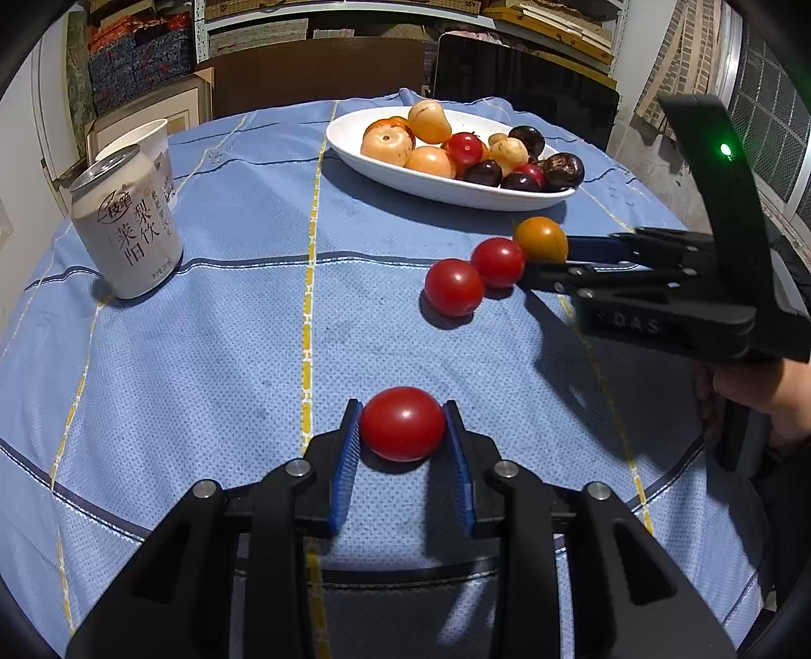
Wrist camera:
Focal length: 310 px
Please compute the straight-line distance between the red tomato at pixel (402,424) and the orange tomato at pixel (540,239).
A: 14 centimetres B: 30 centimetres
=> A
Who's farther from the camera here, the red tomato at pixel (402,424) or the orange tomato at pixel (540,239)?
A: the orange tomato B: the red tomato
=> A
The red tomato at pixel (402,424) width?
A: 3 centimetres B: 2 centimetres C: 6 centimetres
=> A
